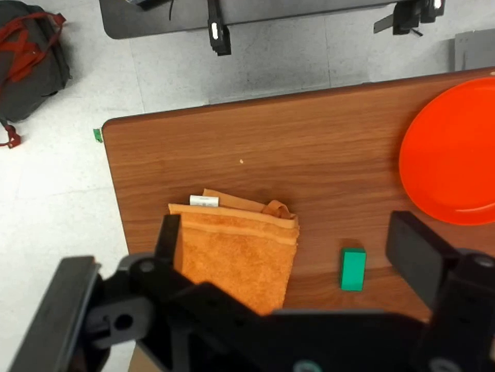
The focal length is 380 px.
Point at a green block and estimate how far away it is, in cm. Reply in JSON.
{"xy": [352, 269], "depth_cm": 53.2}
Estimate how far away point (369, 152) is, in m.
0.49
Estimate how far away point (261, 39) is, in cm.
115.5
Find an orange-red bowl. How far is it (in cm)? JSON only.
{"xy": [476, 150], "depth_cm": 47.8}
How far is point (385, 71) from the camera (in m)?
1.14
